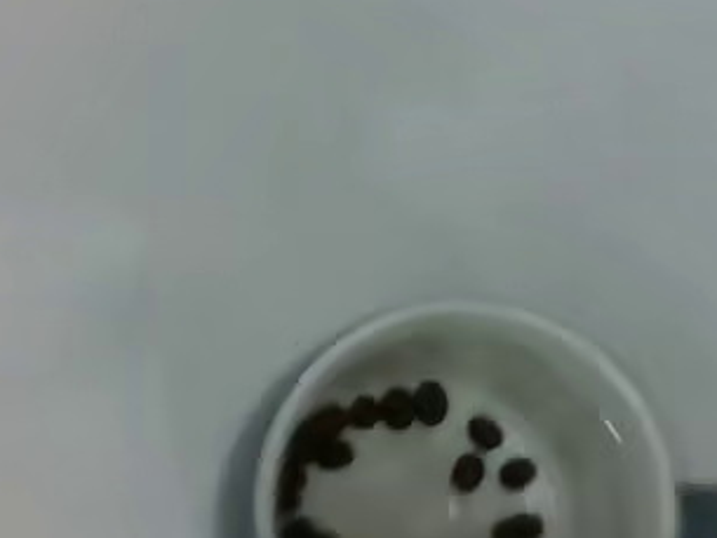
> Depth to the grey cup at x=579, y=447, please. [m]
The depth is 0.348 m.
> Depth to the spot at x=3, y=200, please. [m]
It's roughly 0.348 m from the lens.
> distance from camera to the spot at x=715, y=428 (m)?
0.352 m.
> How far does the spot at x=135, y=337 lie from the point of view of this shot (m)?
It's 0.346 m away.
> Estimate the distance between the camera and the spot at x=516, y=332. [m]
It's roughly 0.349 m from the lens.
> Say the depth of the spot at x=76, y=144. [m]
Roughly 0.353 m from the viewpoint.
